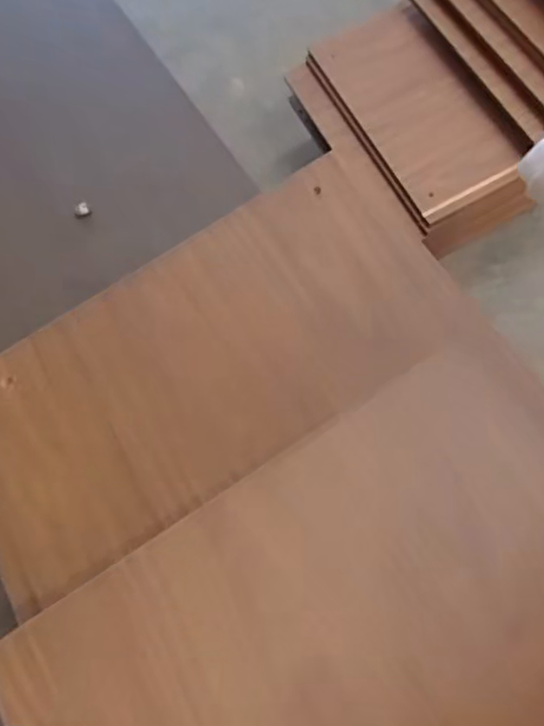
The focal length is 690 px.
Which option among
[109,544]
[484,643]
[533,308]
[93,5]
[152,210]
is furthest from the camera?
[533,308]

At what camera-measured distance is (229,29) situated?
1.693 metres

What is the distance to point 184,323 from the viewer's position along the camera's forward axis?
27.54 inches

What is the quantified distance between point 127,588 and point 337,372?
25.3 centimetres

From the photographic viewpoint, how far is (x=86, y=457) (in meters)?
0.666

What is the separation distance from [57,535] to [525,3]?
3.598 ft

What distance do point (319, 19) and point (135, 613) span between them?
1565mm

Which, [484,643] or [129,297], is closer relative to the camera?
[484,643]

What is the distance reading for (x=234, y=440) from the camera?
0.650 metres

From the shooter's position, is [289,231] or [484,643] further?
[289,231]

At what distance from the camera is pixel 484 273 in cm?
139.1

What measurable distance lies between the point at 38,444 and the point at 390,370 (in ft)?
1.094

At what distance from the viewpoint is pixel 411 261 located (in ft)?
2.204

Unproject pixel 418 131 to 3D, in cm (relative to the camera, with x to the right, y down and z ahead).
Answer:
(27.1, -43.0, 121.6)

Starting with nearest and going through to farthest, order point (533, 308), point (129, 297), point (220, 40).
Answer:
1. point (129, 297)
2. point (533, 308)
3. point (220, 40)

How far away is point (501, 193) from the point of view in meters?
1.167

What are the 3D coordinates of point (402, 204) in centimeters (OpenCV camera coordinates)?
(23.2, -28.4, 118.1)

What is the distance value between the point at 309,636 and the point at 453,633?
112 mm

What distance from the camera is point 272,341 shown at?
67.5 cm

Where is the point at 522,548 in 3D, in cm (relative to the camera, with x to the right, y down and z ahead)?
(20.5, 14.8, 56.3)

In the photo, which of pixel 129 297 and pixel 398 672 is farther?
pixel 129 297

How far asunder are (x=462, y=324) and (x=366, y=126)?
728 millimetres

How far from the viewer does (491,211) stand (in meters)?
1.196
